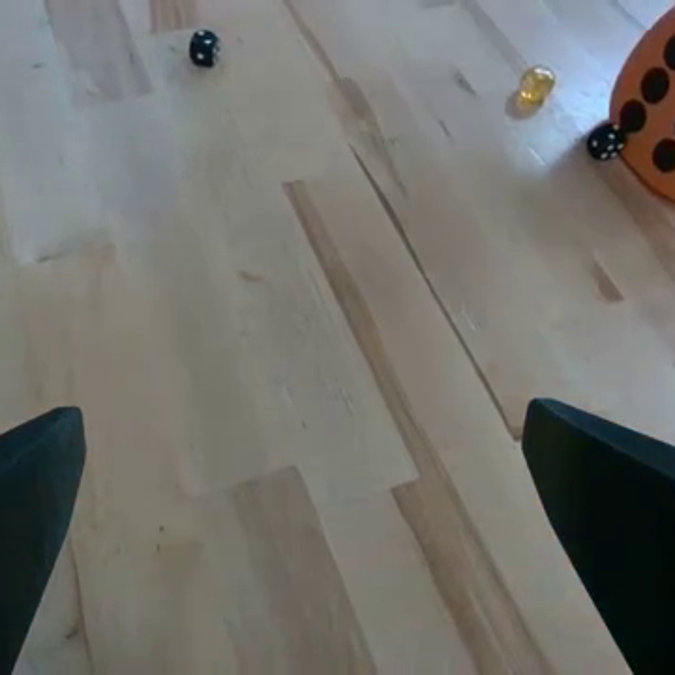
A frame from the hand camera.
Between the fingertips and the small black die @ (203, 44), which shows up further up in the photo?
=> the small black die @ (203, 44)
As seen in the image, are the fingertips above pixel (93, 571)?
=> yes
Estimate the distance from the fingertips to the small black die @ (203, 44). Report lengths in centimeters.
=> 28.9
